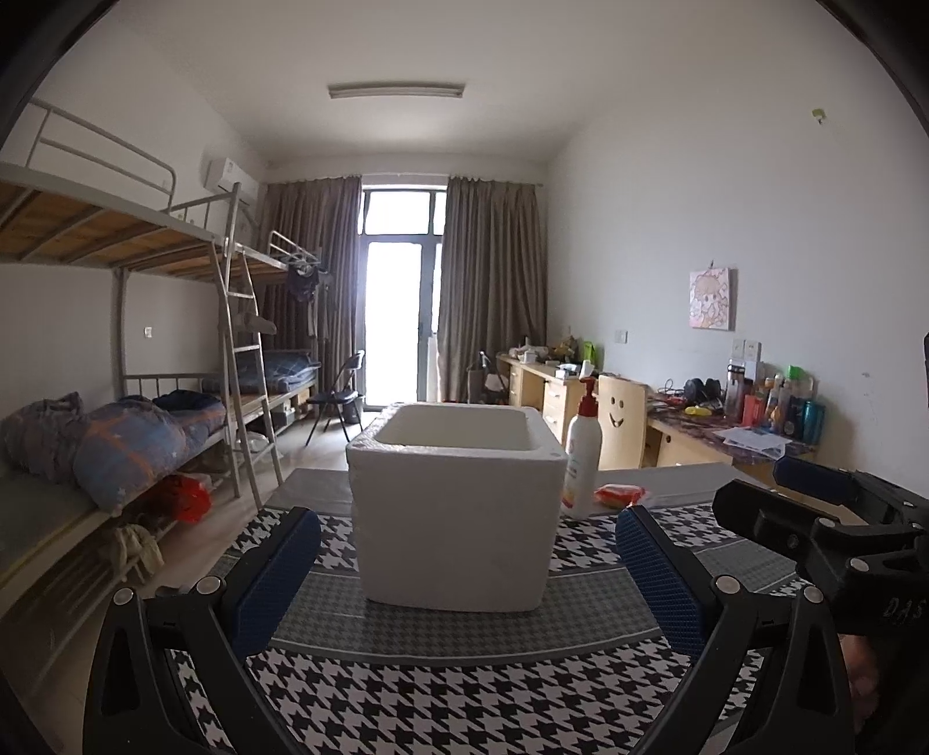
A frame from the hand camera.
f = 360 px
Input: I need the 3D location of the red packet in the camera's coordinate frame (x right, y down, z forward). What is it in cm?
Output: (23.9, 13.8, 50.3)
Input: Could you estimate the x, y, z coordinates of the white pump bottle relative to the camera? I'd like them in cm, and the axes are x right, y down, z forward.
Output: (15.5, 6.6, 46.0)
